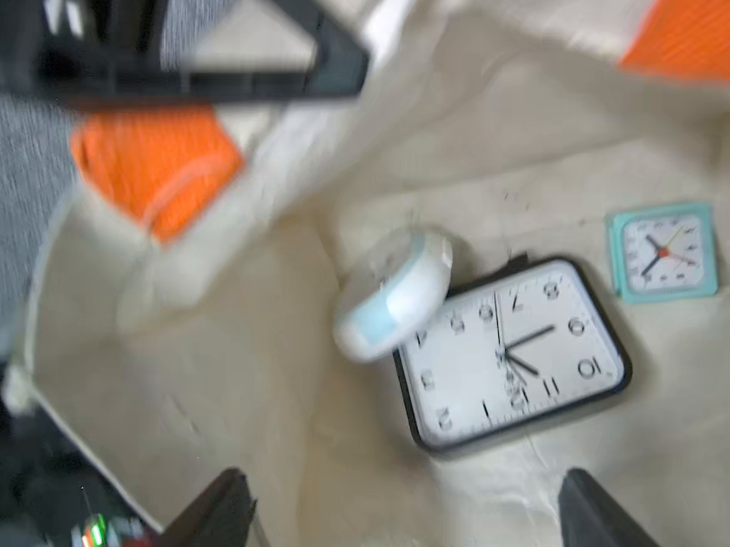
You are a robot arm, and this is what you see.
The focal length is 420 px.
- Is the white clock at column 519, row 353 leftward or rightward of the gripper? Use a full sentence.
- To bring the tool in line with the white clock at column 519, row 353, nudge it right.
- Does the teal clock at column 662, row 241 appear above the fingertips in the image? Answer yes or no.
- Yes.
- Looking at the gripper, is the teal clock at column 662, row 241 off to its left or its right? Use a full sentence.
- In this image, the teal clock at column 662, row 241 sits on the gripper's right.
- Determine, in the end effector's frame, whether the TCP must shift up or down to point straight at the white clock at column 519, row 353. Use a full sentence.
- In gripper coordinates, pointing straight at the white clock at column 519, row 353 requires the gripper to move down.
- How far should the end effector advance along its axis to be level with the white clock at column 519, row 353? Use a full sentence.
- The gripper's remaining advance to be level with the white clock at column 519, row 353 is 17.8 cm.
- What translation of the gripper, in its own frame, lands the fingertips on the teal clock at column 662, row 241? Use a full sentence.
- The hand-frame displacement from the fingertips to the teal clock at column 662, row 241 is 18.0 cm to the right, 3.6 cm down and 21.7 cm forward.
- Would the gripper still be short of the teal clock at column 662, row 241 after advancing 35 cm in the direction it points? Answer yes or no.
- no
